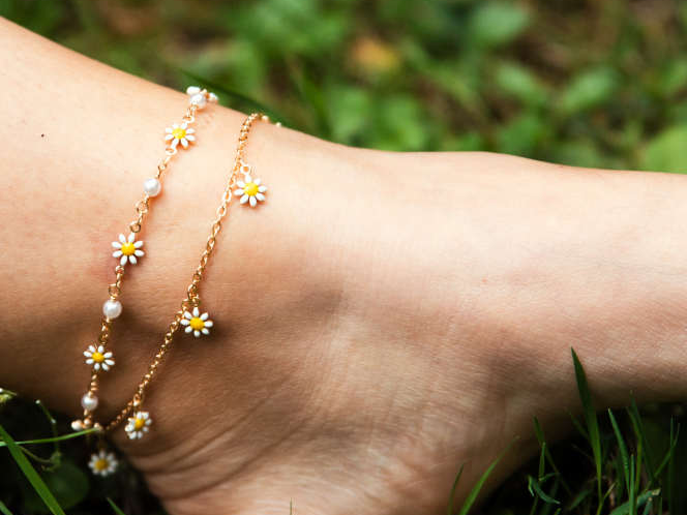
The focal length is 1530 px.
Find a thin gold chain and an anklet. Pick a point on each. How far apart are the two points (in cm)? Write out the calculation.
Thin gold chain: at (197, 272), depth ≈ 36.0 cm
Anklet: at (192, 297), depth ≈ 36.2 cm
Gap in the image plane ≈ 0.6 cm
Depth gap = 36.2 - 36.0 = 0.2 cm
Distance = √(gap in the image plane² + depth gap²) = √(0.6² + 0.2²) = 0.6 cm
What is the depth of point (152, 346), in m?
0.371
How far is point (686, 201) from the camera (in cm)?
35.1
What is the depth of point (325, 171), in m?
0.368
